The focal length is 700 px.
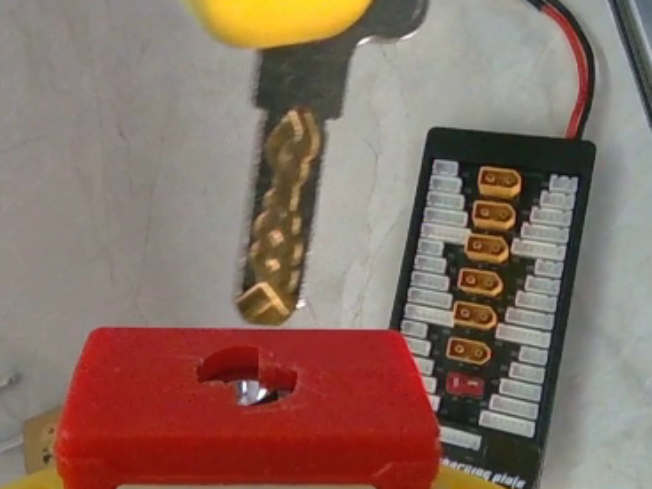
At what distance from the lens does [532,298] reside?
0.936 ft

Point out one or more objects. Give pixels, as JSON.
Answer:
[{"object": "key", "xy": [286, 217]}]

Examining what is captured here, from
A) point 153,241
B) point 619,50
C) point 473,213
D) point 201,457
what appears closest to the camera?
point 201,457

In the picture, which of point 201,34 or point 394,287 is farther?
point 201,34

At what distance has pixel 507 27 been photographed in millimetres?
327

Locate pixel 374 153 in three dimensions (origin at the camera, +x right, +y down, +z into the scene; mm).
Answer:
(22, -43, 332)

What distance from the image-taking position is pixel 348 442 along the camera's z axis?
6.7 centimetres

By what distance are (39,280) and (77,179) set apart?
0.059 metres

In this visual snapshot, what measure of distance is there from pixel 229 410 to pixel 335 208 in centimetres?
26.5

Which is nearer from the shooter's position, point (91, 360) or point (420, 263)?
point (91, 360)

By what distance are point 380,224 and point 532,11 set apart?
0.117 metres

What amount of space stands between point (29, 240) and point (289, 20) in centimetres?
35.0

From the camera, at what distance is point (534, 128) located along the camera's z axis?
12.40 inches

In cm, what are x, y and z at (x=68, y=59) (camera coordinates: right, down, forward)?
(-15.0, -10.8, 39.1)

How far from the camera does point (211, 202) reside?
349 millimetres

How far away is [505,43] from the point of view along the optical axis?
326 mm

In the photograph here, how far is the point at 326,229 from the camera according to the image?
0.331 meters

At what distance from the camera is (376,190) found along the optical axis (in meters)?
0.328
